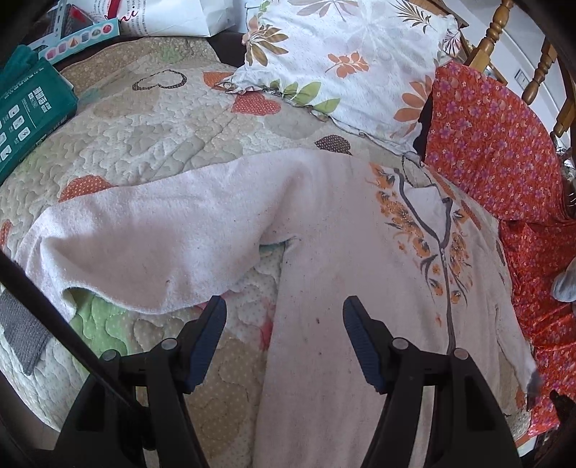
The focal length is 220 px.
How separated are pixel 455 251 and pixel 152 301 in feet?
1.351

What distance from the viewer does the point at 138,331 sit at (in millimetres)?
120

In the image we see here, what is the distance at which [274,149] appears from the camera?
0.930 feet

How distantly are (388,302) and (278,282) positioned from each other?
118 millimetres

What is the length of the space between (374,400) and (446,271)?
0.213 metres

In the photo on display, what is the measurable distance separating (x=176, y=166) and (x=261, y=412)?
245mm

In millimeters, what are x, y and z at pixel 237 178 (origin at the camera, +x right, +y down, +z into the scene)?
(-53, -70, 235)

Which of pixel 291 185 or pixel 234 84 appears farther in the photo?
pixel 234 84

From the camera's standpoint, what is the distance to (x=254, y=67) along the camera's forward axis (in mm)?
331

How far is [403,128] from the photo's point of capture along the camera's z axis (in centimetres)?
37.0

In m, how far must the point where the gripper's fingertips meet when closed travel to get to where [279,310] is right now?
0.043

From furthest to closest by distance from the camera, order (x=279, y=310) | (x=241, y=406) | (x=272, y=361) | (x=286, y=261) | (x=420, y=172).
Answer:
(x=420, y=172) → (x=286, y=261) → (x=279, y=310) → (x=272, y=361) → (x=241, y=406)

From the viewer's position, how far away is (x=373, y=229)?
0.257 metres

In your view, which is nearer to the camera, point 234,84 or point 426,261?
point 426,261

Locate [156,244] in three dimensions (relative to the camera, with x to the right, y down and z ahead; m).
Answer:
(-0.107, 0.002, 0.162)

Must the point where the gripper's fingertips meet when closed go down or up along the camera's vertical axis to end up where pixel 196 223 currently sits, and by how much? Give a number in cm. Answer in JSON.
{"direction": "up", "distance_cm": 5.1}

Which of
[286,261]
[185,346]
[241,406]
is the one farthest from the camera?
[286,261]

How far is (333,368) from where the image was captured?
15.5cm

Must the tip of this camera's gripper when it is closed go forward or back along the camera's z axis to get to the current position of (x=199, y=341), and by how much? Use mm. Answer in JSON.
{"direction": "back", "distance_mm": 53}

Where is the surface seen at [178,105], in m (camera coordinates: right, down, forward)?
(-0.163, -0.209, 0.266)

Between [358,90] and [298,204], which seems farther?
[358,90]

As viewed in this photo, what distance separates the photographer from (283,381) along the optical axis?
13.8 cm

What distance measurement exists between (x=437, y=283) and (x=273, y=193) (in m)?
0.236

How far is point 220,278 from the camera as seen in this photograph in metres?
0.167

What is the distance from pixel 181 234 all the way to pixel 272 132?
211 millimetres

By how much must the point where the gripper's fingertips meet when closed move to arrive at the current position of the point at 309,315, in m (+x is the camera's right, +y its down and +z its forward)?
(0.020, 0.026, 0.043)

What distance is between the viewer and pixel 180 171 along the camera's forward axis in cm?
21.2
